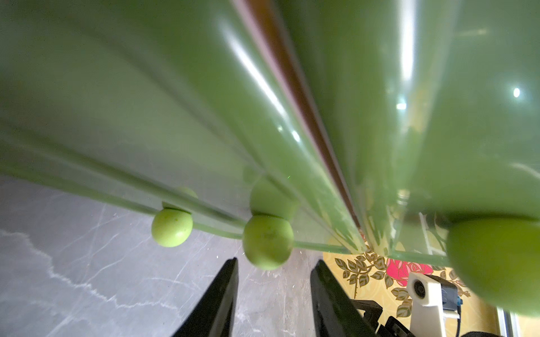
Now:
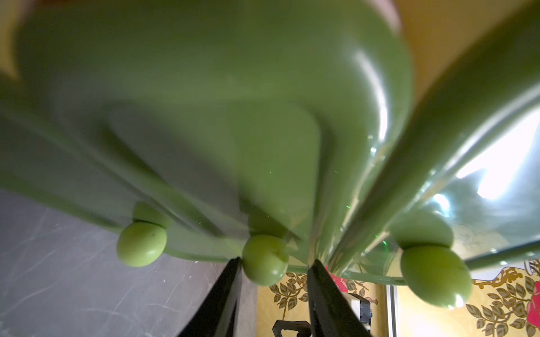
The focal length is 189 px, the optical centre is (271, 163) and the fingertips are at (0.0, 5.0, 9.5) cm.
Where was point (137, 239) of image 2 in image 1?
[163, 224]
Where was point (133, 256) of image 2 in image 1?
[164, 238]
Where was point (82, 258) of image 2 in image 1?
[140, 239]
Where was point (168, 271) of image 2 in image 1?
[220, 249]
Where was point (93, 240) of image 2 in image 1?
[146, 224]
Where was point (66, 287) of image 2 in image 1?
[132, 261]
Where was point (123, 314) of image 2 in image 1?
[184, 283]
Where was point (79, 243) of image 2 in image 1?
[135, 227]
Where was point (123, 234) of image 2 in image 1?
[154, 220]
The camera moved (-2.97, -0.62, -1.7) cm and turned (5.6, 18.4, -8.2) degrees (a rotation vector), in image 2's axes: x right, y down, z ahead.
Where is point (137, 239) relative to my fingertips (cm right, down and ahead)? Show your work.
Match in image 1: (163, 224)
Lens distortion: small
With the camera's turn undone = (163, 224) rotated by (-5.6, -18.4, 8.2) degrees = (39, 241)
Disparity in x = 39 - 137 = -98 px
Pixels from centre = 39 - 271 = -232 px
Depth = (focal length * move right - pixels from centre * move ahead) / disparity = (189 * (-2.97) - (-232) * (-1.7)) / (-98) = (-561.33 - 394.4) / (-98) = -955.73 / (-98) = 9.8 cm
Right of the camera ≈ -6.9 cm
Down from the camera ≈ 3.7 cm
From the fingertips = (right, down, depth) - fingertips = (-6.9, 3.7, 9.8) - (0.0, 5.0, 9.5) = (-6.9, -1.3, 0.3) cm
Between the fingers? no
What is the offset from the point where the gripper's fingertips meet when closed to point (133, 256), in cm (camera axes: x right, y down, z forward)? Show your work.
Match in image 1: (164, 238)
Lens distortion: small
With the camera's turn undone = (164, 238) rotated by (-5.6, -18.4, 8.2) degrees = (35, 261)
Disparity in x = 35 - 133 = -98 px
Pixels from centre = 35 - 271 = -236 px
Depth = (focal length * move right - pixels from centre * move ahead) / disparity = (189 * (-2.97) - (-236) * (-1.7)) / (-98) = (-561.33 - 401.2) / (-98) = -962.53 / (-98) = 9.8 cm
Right of the camera ≈ -7.2 cm
Down from the camera ≈ 4.6 cm
From the fingertips = (right, down, depth) - fingertips = (-7.2, 4.6, 9.8) - (0.0, 5.0, 9.5) = (-7.2, -0.4, 0.3) cm
Between the fingers? no
